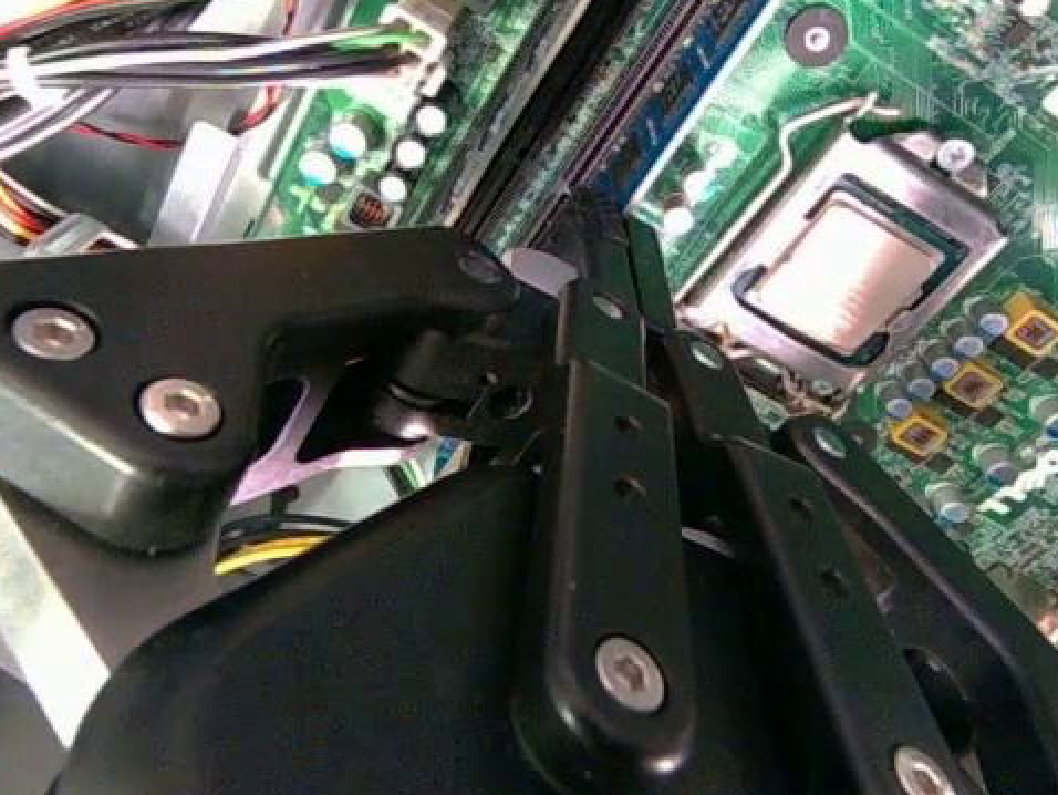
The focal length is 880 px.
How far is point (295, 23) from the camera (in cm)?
18.7
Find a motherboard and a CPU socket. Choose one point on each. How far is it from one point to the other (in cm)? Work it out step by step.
Motherboard: pixel (886, 38), depth ≈ 16.9 cm
CPU socket: pixel (837, 271), depth ≈ 19.2 cm
Difference across the image ≈ 4.4 cm
Depth difference = 19.2 - 16.9 = 2.3 cm
Total distance = √(difference across the image² + depth difference²) = √(4.4² + 2.3²) = 5.0 cm
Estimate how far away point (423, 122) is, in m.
0.175
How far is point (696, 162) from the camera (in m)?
0.187
